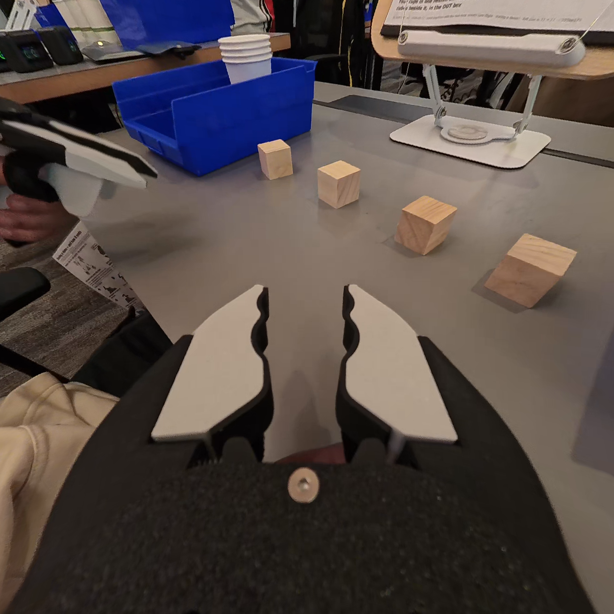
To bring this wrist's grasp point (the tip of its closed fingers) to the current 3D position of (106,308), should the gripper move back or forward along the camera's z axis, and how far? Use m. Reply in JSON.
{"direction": "forward", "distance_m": 1.106}

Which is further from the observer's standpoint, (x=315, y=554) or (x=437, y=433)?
(x=437, y=433)

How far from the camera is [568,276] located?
0.241 metres

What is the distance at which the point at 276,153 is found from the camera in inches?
14.80

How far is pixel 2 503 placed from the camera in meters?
0.160

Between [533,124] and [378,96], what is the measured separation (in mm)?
360

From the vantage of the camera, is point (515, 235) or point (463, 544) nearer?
point (463, 544)

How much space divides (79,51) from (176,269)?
0.799 meters

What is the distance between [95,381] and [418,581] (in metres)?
0.441

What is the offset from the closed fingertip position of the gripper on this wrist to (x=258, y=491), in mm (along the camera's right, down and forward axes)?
(-8, 44, -95)

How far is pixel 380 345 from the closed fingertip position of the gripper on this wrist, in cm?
6.5

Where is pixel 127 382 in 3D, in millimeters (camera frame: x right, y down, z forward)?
(-237, 100, 341)

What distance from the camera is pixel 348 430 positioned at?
0.075m

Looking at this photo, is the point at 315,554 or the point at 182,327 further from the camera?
the point at 182,327

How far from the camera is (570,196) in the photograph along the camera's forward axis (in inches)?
12.83

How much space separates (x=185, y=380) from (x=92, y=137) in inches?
12.90

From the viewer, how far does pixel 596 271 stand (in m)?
0.242

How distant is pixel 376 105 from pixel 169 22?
0.601m

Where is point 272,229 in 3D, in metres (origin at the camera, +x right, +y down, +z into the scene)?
(-0.042, -0.094, 0.315)

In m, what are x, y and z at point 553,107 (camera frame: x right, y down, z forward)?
(1.149, -0.929, 1.202)

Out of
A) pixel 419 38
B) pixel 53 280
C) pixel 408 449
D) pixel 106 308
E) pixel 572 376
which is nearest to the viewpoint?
pixel 408 449

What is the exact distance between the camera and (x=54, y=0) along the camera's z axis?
0.937m

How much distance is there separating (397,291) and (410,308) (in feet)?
0.072

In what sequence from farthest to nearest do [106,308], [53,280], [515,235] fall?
[53,280] > [106,308] > [515,235]

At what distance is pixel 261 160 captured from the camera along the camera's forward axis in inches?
15.77

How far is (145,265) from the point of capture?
0.932ft

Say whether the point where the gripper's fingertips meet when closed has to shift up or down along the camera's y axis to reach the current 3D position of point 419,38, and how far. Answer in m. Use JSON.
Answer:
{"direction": "up", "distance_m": 0.343}
